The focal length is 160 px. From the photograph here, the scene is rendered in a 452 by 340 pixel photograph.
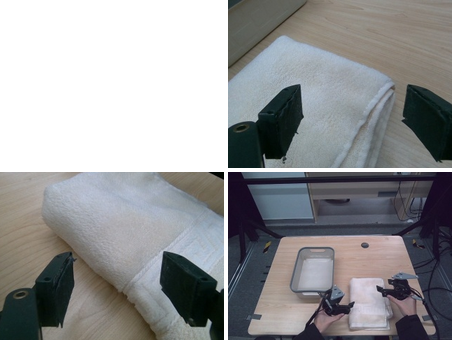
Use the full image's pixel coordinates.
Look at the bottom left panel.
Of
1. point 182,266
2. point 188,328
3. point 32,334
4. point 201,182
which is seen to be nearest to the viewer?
point 32,334

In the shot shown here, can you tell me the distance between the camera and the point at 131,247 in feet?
0.489

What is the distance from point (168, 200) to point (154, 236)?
71mm

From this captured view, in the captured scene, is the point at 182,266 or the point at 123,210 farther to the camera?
the point at 123,210

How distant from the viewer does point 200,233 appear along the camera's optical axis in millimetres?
184

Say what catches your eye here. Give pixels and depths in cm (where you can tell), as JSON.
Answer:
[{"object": "towel", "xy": [121, 212], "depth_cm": 16.2}, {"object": "hem band", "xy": [187, 247]}]

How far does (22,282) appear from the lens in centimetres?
15.6

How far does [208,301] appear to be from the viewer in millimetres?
73

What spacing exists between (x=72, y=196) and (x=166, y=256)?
0.108 m

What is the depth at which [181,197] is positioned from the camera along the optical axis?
210 mm

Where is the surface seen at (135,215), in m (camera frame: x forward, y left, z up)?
(0.167, -0.024, 0.042)

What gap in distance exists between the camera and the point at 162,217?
0.177 meters

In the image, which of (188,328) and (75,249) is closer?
(188,328)

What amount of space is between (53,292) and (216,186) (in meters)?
0.377

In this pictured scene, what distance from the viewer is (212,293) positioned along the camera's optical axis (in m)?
0.072

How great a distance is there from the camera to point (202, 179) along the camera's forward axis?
0.333 metres

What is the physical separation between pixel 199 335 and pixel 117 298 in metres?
0.076

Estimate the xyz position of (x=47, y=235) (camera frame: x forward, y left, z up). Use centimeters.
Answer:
(19.2, 7.9, 2.6)
